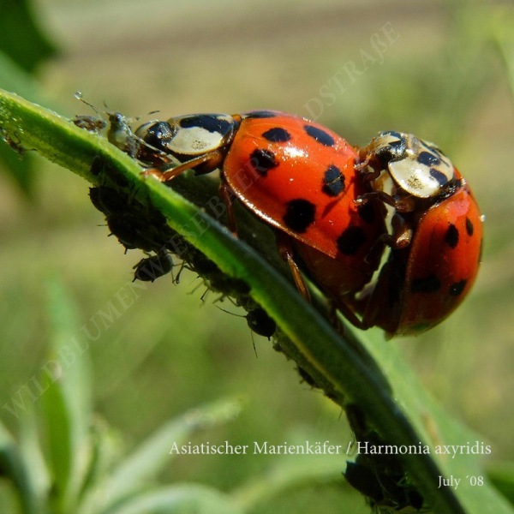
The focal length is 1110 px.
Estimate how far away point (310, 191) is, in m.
0.033
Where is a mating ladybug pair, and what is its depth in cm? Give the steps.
Pixel: (337, 208)
Edge pixels: (145, 123), (474, 275)
Span in pixels = sqrt((474 - 145)^2 + (275 - 123)^2) = 362 px
Physical span ≈ 1.1 cm
Depth = focal length * physical span / span in pixels = 1110 * 1.1 / 362 = 3.4 cm
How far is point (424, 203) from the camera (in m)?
0.034
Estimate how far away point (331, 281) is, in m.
0.033
